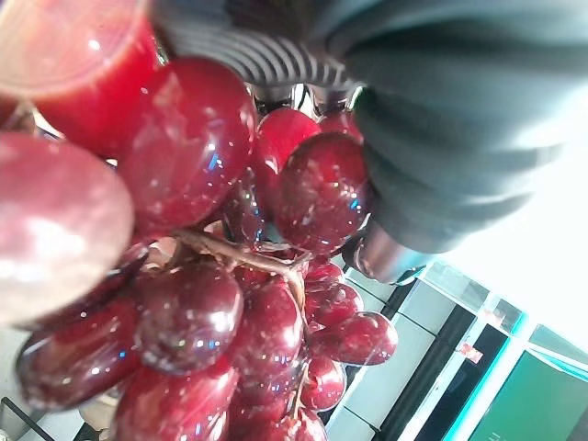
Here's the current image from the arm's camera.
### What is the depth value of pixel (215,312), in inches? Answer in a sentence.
It's roughly 2.8 inches from the lens.

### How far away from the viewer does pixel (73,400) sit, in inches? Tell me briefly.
Estimated at 2.6 inches.

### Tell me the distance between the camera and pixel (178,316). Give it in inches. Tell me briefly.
2.7 inches from the camera.

